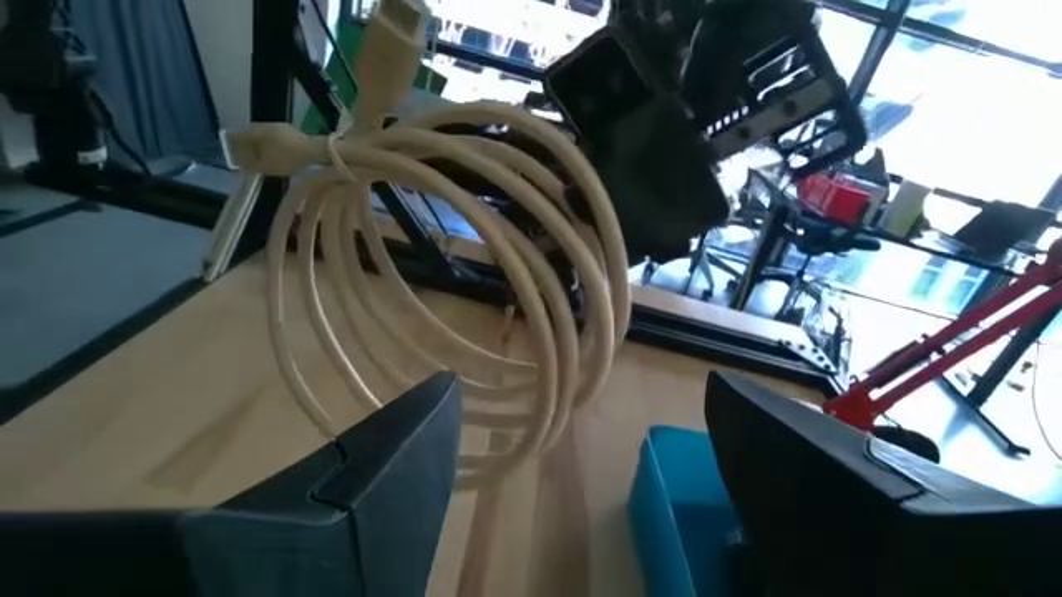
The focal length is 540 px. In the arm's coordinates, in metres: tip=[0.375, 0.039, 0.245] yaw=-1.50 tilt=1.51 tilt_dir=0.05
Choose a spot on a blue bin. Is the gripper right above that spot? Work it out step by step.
Blue bin: at (699, 529)
Where the gripper would land: below the image
Error right in the image: about 0.182 m
Error up in the image: about 0.227 m
Image right, in the arm's axes = (cos(yaw), sin(yaw)) = (cos(-1.50), sin(-1.50)) = (0.071, -0.997)
Image up, in the arm's axes = (-sin(yaw), cos(yaw)) = (0.997, 0.071)
Move = error right * image right + error up * image up = 0.182 * (0.071, -0.997) + 0.227 * (0.997, 0.071) = (0.239, -0.165) m
New position = tip + move = (0.375, 0.039) + (0.239, -0.165) = (0.614, -0.126) m
Distance to move = sqrt(0.239^2 + (-0.165)^2) = 0.290 m
Lined up (within 0.02 m)? 0.290 >= 0.02, so no
